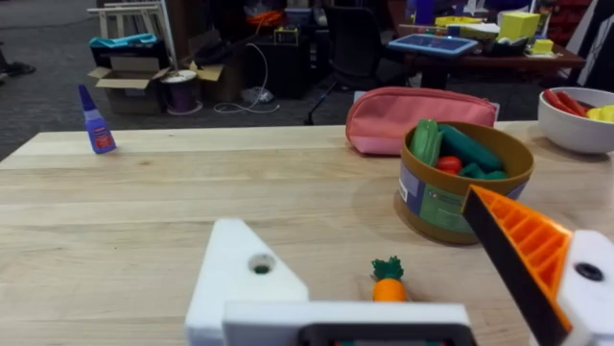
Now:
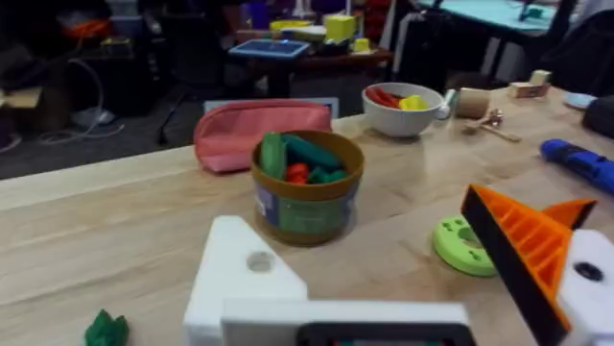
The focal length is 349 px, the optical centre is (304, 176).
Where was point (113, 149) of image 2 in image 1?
[266, 125]
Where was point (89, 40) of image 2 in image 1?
[265, 28]
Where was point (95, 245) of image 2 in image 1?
[251, 193]
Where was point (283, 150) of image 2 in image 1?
[438, 139]
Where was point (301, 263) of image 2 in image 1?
[435, 260]
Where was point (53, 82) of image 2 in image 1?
[232, 61]
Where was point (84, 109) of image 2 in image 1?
[251, 87]
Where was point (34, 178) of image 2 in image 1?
[214, 131]
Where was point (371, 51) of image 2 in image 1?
[554, 55]
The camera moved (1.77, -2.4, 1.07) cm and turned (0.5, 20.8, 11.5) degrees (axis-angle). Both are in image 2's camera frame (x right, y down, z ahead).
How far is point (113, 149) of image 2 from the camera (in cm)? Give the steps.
Same point in image 1: (266, 125)
Lens distortion: small
With the camera's turn undone = (266, 125) rotated by (-0.5, -20.8, -11.5) degrees = (116, 146)
Shift in x = 116 - 113 = 3 px, too small to triangulate
Depth by eye ≈ 241.8 cm
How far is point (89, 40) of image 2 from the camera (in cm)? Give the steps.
Same point in image 1: (265, 28)
Lens distortion: small
With the camera's turn undone = (265, 28) rotated by (-0.5, -20.8, -11.5) degrees = (92, 38)
Shift in x = 92 - 89 = 3 px, too small to triangulate
Depth by eye ≈ 307.6 cm
